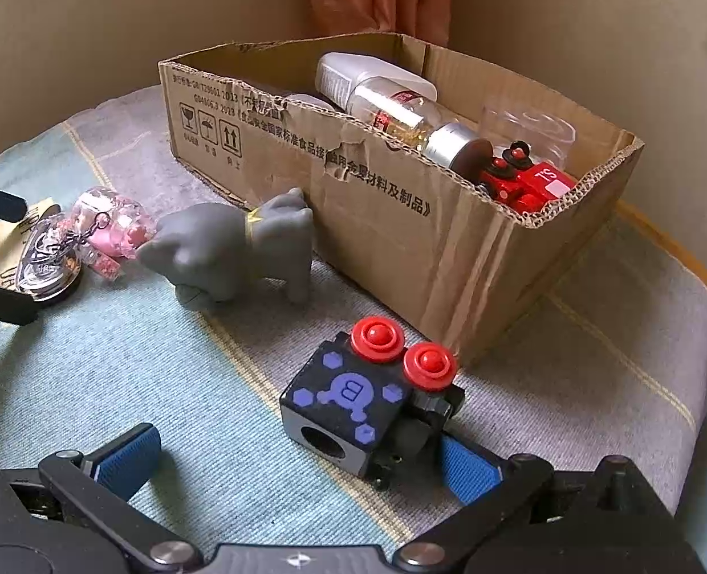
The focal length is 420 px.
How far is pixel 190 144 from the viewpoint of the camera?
25.6cm

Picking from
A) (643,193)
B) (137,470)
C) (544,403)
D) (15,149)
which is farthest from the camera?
(643,193)

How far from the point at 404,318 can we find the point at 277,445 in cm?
7.9

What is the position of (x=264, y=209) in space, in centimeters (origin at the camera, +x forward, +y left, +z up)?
(18.0, 3.8, 3.4)

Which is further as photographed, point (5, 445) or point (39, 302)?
point (39, 302)

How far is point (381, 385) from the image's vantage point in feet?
0.44

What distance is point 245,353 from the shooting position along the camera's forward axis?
0.17 meters

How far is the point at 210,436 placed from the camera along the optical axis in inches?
5.72

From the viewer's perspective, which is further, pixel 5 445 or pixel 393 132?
pixel 393 132

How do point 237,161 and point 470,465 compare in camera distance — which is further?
point 237,161

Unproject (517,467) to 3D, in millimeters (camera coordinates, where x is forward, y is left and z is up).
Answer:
(87, -39, -41)

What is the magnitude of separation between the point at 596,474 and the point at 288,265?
14.3 centimetres

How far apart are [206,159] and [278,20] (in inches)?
22.96

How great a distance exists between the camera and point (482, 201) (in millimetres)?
131

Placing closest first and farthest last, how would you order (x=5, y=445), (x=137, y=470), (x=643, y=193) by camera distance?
(x=137, y=470) < (x=5, y=445) < (x=643, y=193)

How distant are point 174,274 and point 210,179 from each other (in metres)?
0.12

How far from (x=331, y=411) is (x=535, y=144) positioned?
0.805ft

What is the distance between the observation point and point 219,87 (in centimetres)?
20.3

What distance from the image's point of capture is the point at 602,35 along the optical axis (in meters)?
0.60

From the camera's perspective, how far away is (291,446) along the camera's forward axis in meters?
0.15

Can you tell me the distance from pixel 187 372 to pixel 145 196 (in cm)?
14.8

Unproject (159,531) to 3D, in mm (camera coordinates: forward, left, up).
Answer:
(56, 31, -40)

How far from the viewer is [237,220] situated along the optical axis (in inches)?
6.96
